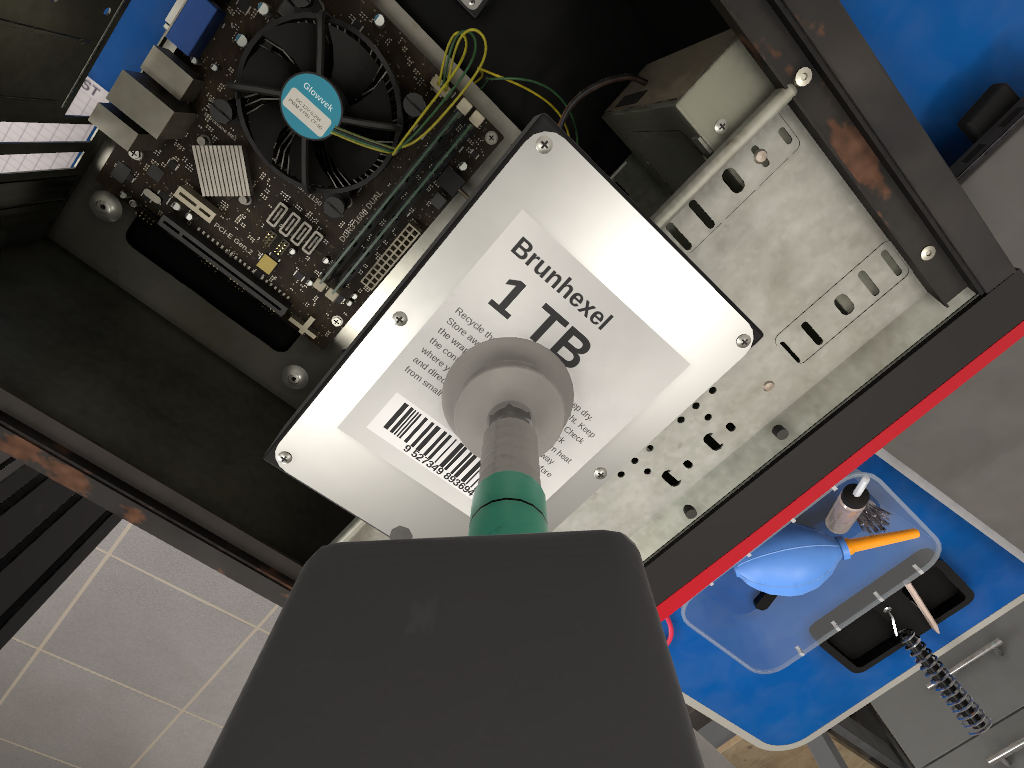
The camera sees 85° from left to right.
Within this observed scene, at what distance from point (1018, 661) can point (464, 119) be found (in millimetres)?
1447

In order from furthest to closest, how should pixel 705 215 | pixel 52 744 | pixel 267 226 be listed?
pixel 52 744 > pixel 267 226 > pixel 705 215

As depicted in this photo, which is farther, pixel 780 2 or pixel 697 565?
pixel 697 565

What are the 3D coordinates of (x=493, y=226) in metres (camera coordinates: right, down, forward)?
(-0.005, -0.047, 0.164)

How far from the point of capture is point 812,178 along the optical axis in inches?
9.21

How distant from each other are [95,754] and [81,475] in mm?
1994

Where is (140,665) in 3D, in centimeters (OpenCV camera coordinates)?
(-99.8, 75.6, 148.7)

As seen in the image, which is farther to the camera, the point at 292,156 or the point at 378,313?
the point at 292,156

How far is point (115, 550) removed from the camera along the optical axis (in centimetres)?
133.1

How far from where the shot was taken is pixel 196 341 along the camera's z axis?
40.2 centimetres

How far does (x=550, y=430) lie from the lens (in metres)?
0.177

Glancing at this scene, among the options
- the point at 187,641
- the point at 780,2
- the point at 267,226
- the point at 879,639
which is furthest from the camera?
the point at 187,641

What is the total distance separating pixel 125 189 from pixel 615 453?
13.85 inches

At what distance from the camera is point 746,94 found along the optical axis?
0.726ft

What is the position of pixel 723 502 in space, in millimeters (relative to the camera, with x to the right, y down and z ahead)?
(110, 62, 288)

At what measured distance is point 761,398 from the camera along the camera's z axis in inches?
10.86

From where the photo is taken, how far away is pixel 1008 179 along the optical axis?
0.339 meters

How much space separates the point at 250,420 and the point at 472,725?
39.0cm

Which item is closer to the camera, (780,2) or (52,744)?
(780,2)

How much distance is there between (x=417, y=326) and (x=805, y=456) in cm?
21.2

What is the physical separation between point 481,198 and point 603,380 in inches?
2.79

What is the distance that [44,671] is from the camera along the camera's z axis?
1.477 m

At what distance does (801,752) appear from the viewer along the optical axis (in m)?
1.405
